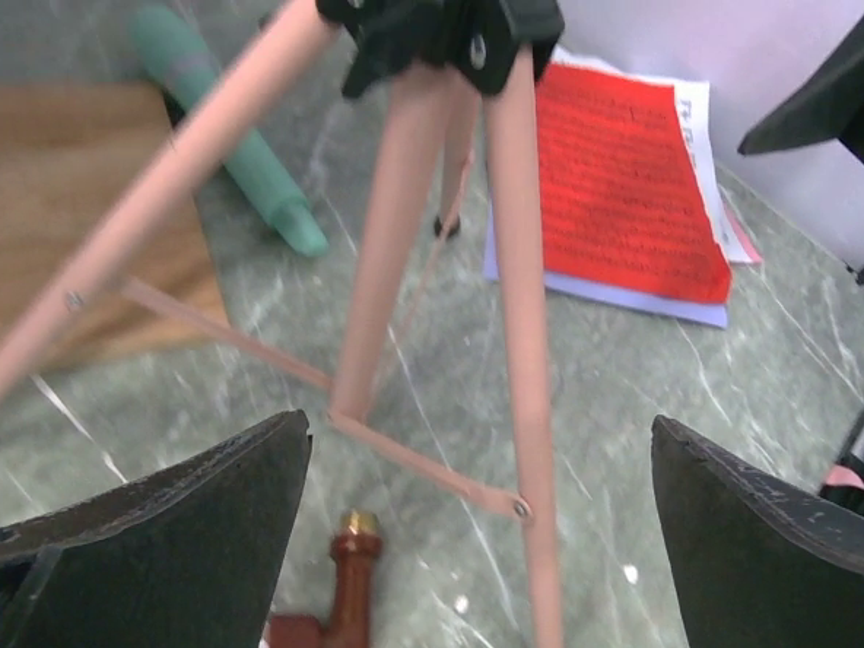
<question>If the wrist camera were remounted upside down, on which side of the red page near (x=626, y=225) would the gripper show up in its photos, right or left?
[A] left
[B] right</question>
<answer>B</answer>
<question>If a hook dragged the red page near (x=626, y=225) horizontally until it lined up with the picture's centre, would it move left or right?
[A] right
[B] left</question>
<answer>B</answer>
